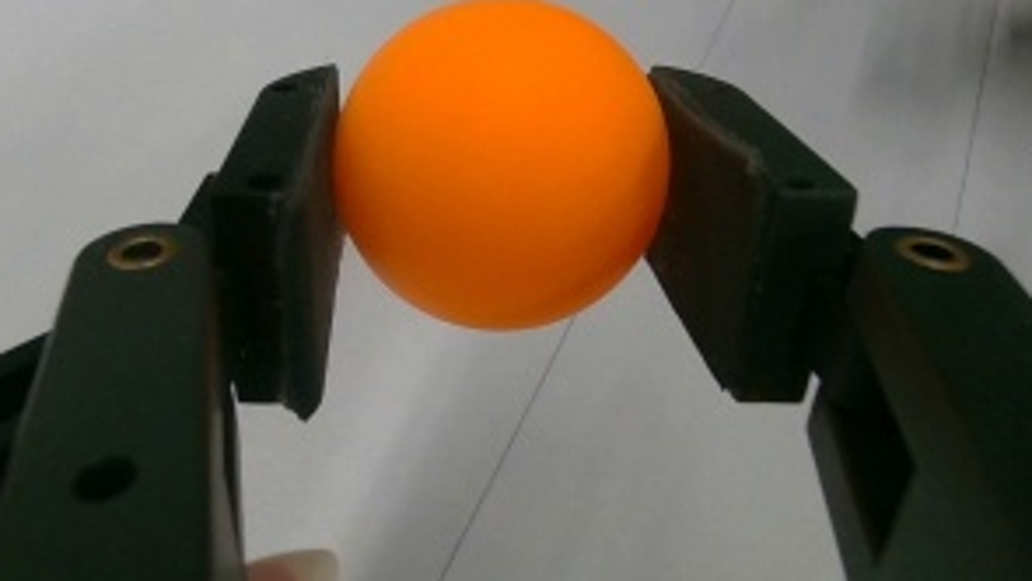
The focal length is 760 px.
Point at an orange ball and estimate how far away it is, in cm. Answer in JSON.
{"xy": [502, 152], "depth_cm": 8.9}
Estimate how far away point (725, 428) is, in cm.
19.0
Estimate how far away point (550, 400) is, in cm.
18.7
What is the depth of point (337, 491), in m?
0.168
